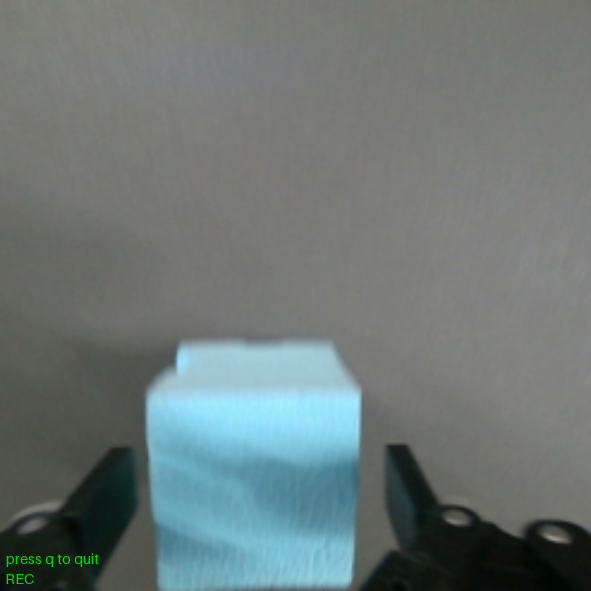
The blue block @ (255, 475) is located 3 centimeters from the end effector's fingertips.
